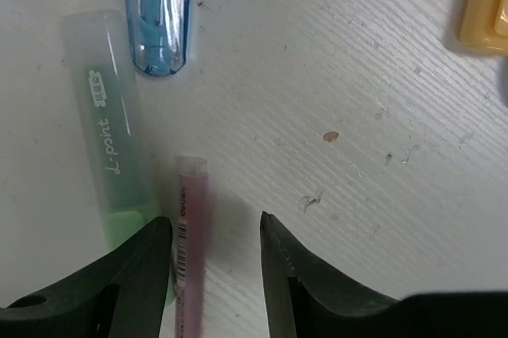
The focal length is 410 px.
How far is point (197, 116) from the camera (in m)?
0.16
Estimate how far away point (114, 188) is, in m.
0.15
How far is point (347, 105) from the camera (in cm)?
15.4
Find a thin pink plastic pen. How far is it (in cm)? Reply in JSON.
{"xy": [191, 230], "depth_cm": 16.0}
